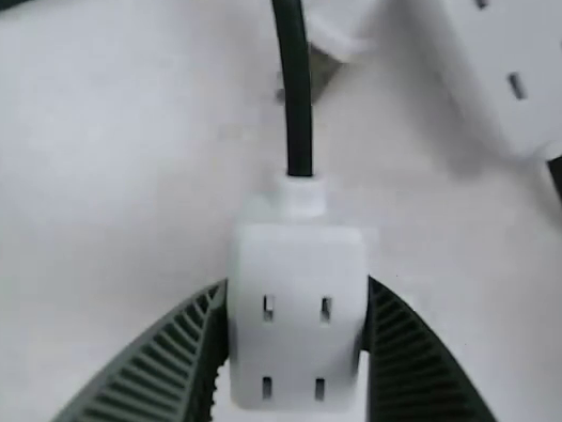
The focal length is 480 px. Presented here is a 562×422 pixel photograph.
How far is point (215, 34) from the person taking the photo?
4.45 inches

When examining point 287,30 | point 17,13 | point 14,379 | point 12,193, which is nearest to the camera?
point 287,30

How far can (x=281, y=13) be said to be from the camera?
0.273ft

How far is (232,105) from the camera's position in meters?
0.121

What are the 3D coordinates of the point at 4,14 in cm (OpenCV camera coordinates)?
(-6.3, -4.5, 10.9)

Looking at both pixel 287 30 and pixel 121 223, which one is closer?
pixel 287 30

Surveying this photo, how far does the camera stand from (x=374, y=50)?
0.379 feet

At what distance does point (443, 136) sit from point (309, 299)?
0.189ft

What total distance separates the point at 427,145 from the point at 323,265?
0.048m

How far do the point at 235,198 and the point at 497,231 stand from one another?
2.97 inches

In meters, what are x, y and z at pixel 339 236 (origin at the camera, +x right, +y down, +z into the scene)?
(0.012, 0.005, 0.101)

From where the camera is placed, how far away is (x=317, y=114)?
0.122 meters

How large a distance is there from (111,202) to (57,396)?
7.9cm

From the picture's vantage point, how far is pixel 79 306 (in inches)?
5.80

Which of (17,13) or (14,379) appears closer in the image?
(17,13)

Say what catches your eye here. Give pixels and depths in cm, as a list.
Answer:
- white plug (346,21): 9.9 cm
- white outlet socket block (293,326): 10.5 cm
- white table (75,220): 13.4 cm

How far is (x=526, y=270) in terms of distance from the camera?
14.6cm

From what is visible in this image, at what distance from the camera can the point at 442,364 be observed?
3.62 inches
